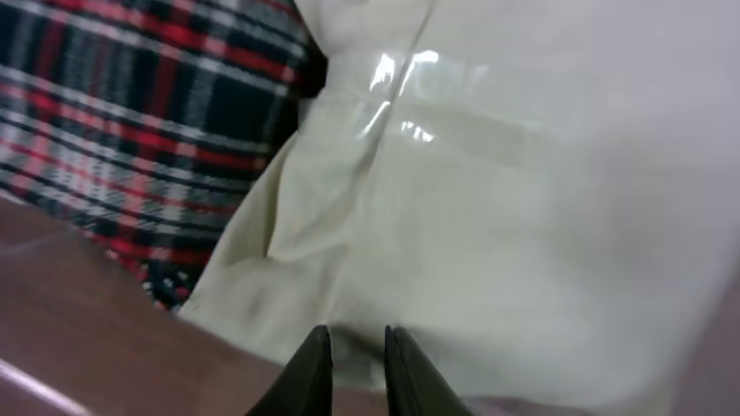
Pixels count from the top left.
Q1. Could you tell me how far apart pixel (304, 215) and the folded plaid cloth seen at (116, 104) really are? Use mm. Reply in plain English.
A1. Approximately 72 millimetres.

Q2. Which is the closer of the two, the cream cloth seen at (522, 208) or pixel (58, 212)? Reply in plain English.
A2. The cream cloth seen at (522, 208), it seems.

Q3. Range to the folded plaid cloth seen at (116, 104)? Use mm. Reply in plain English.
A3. Roughly 122 millimetres from the viewpoint.

